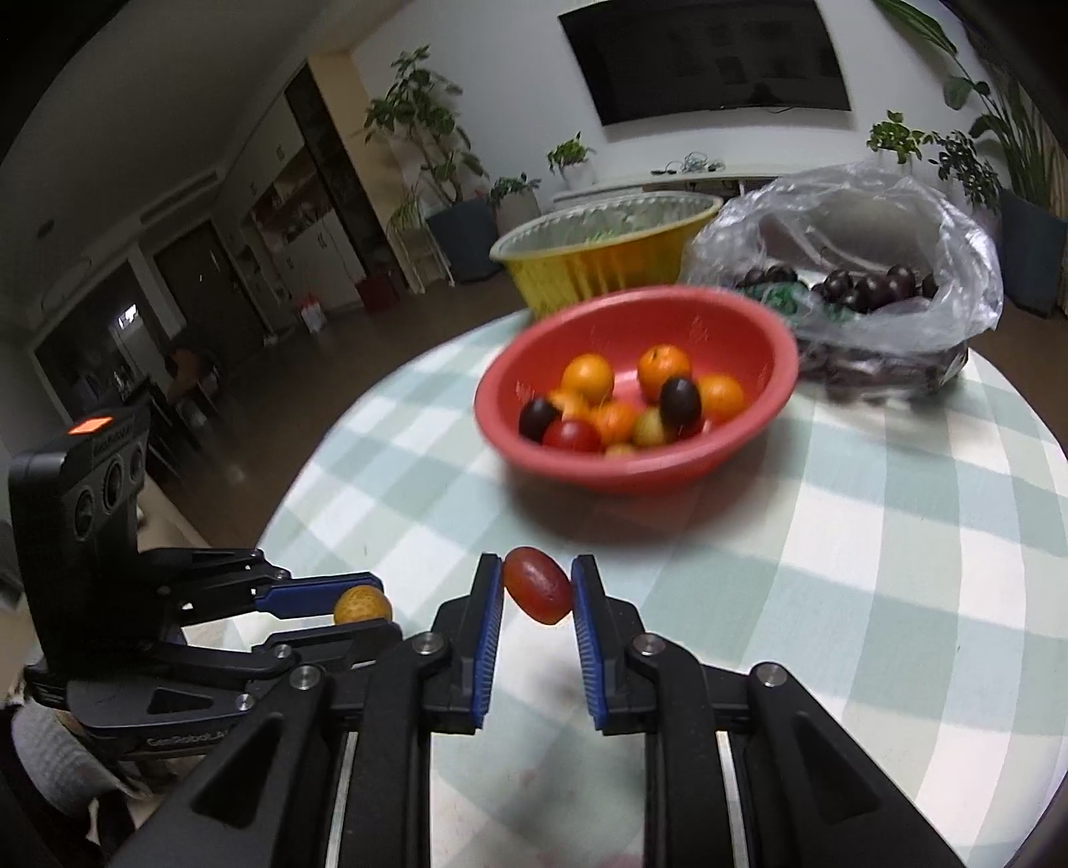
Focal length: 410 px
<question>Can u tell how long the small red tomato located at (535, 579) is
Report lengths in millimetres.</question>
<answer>Probably 25 mm.</answer>
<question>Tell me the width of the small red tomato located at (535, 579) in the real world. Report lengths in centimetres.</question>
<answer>Approximately 1.7 cm.</answer>
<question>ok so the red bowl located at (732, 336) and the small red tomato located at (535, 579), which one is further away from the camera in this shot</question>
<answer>The farther one is the red bowl.</answer>
